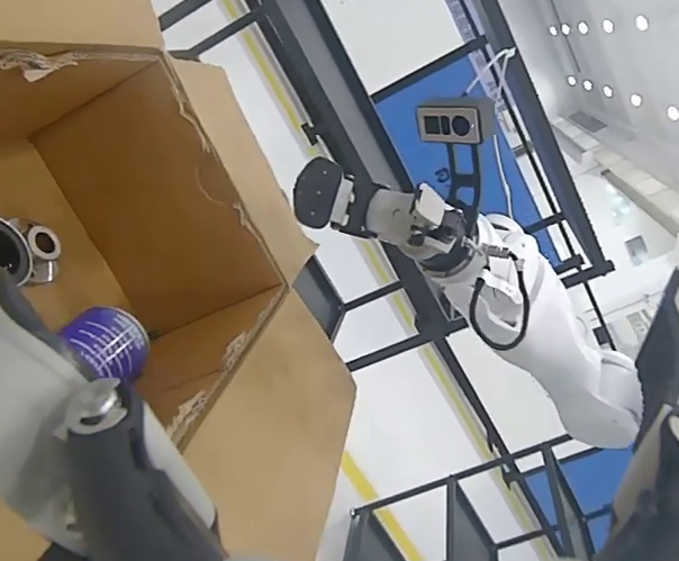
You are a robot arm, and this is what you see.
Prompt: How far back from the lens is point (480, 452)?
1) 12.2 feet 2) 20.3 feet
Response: 1

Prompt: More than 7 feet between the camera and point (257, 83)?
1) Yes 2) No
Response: 1

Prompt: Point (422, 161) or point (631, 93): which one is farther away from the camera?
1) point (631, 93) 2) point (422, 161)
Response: 1

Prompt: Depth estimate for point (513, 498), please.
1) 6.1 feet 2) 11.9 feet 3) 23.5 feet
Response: 2

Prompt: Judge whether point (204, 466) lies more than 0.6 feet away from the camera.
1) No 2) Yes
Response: 2

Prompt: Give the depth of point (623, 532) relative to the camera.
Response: 0.2 feet

